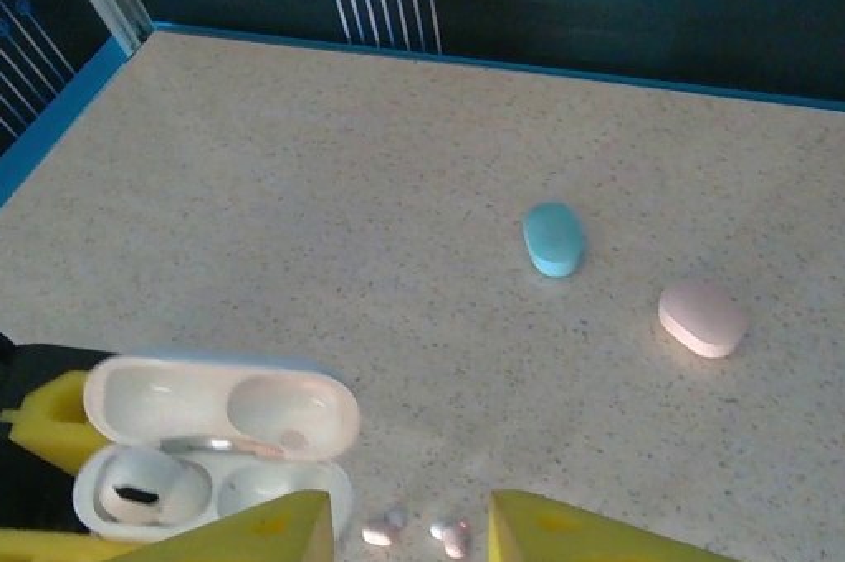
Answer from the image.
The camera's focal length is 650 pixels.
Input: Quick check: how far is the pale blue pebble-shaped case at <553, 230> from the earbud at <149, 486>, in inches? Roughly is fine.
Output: ~16in
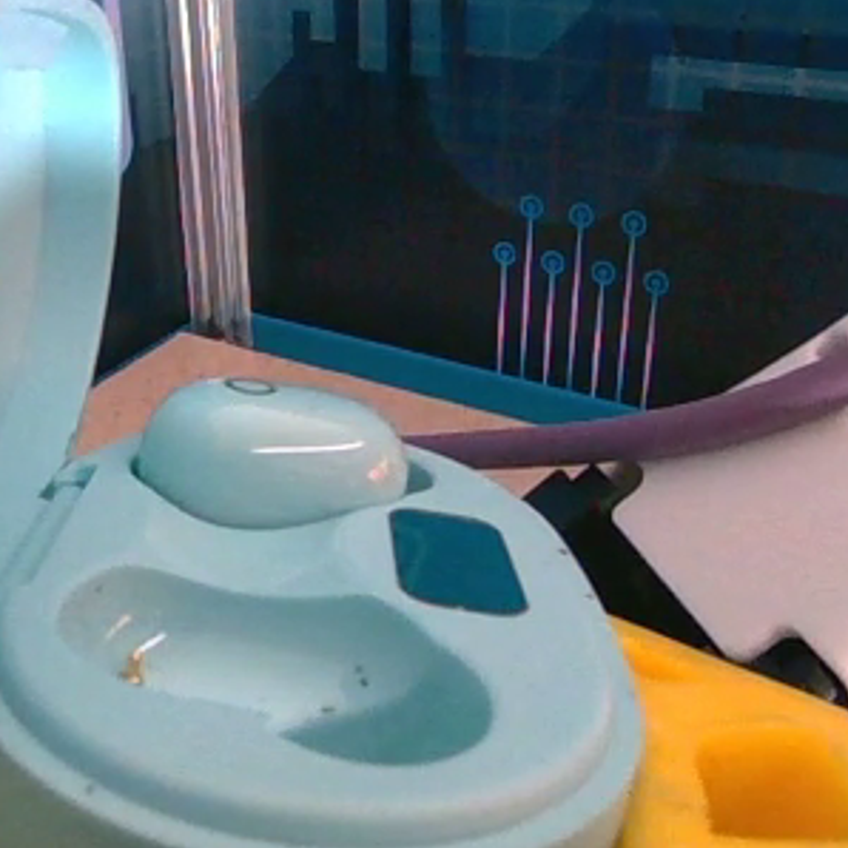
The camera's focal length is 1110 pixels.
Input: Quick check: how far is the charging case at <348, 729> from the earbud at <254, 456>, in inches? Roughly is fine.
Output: ~1in
